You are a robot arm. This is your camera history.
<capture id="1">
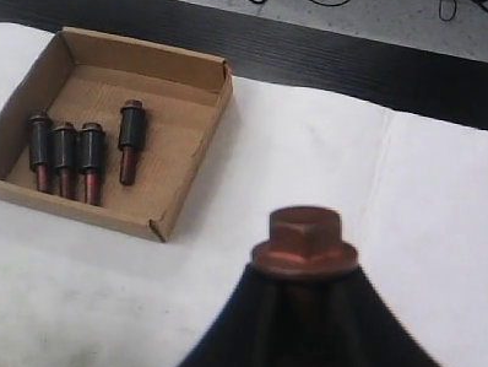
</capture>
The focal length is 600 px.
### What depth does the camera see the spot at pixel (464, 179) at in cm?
46.4 cm

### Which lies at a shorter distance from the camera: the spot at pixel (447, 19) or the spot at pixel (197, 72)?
The spot at pixel (197, 72)

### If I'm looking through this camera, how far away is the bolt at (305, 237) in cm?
10.8 cm

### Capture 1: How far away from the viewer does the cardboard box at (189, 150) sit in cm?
50.7 cm

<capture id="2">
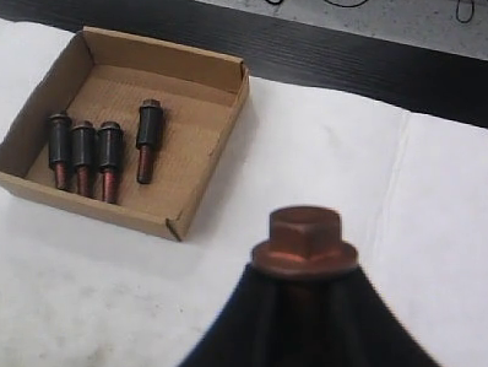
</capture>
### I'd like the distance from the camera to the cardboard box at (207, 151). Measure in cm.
50.7 cm

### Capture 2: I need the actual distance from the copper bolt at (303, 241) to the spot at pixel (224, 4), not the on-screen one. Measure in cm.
152.2 cm

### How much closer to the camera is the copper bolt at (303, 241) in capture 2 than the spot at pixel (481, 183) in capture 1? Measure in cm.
35.1 cm

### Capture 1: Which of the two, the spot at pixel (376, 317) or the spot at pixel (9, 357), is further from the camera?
The spot at pixel (9, 357)

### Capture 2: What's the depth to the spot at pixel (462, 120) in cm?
49.0 cm

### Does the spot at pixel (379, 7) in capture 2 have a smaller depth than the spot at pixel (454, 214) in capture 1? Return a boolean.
False

